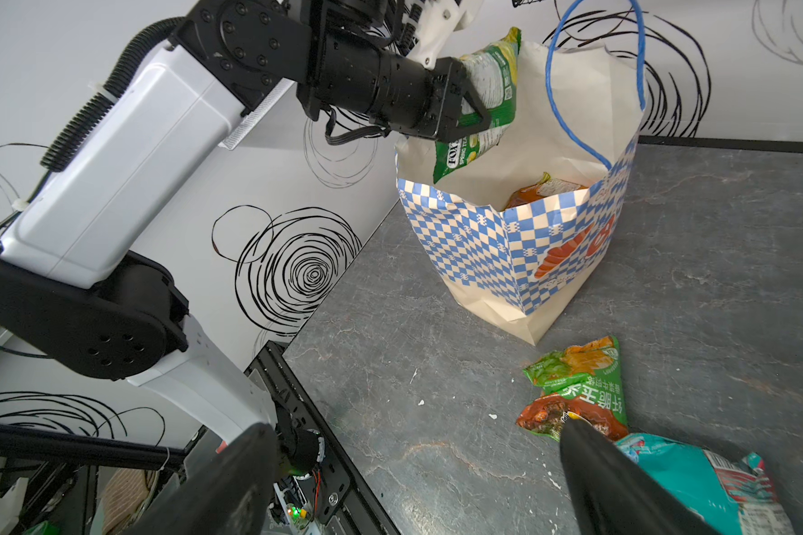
[request] On the image's horizontal axis, does the teal packet at <713, 481> fall left or right of the green snack packet at <493, 71>?
[reply] Right.
[request] The green-and-orange packet at <575, 391> is the destination. Which way should the teal packet at <713, 481> be pushed: left or right?
[reply] Left.
[request] Take the teal packet at <713, 481> as the reference point: in the frame, is the green snack packet at <493, 71> up or down from it?
[reply] Up.
